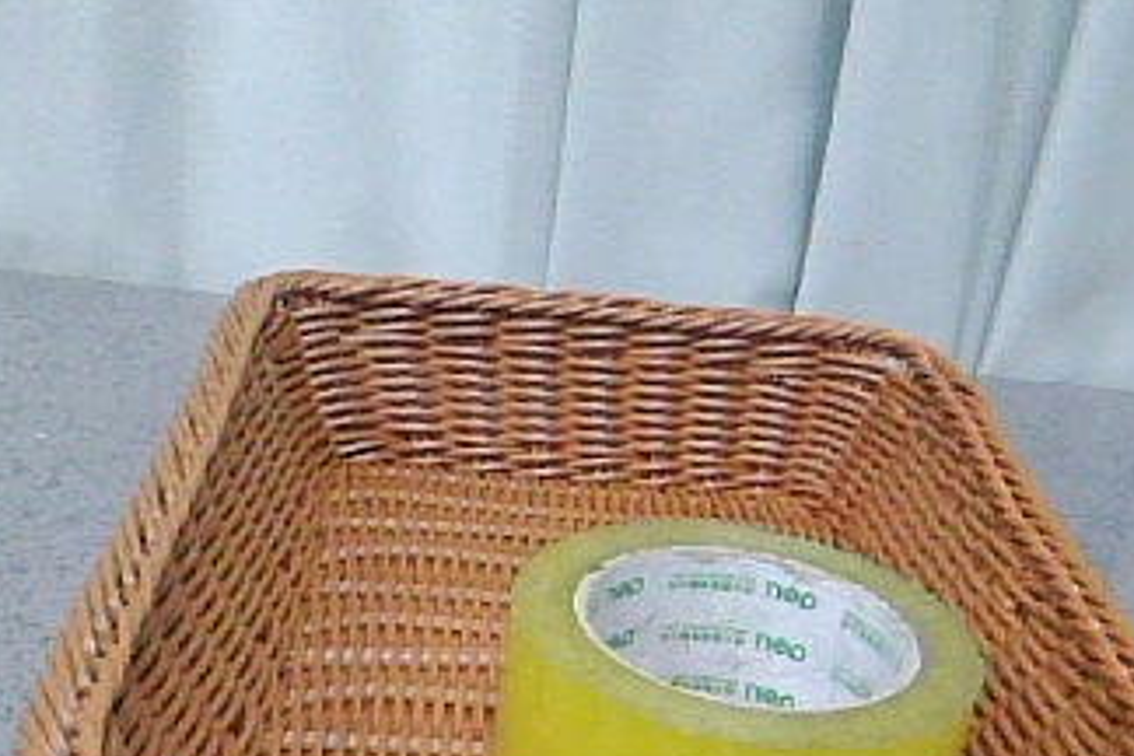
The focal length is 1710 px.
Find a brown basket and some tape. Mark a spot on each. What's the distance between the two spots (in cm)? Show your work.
Brown basket: pixel (260, 719), depth: about 43.0 cm
Tape: pixel (740, 656), depth: about 44.8 cm
Gap in the image plane: about 12.2 cm
Depth gap = 44.8 - 43.0 = 1.8 cm
Straight-line distance = sqrt(gap in the image plane^2 + depth gap^2) = sqrt(12.2^2 + 1.8^2) = 12.3 cm
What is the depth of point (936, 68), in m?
0.736
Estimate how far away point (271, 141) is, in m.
0.738
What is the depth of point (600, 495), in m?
0.594
